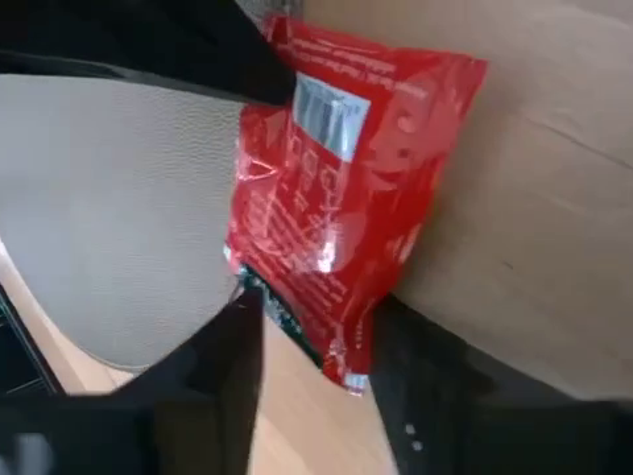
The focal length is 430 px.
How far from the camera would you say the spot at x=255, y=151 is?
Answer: 99 millimetres
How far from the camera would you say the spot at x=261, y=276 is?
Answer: 106 millimetres
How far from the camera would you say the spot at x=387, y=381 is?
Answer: 93 millimetres
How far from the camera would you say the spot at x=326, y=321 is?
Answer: 95 millimetres
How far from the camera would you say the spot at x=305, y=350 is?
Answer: 102 millimetres
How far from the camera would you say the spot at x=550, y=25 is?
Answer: 66 millimetres
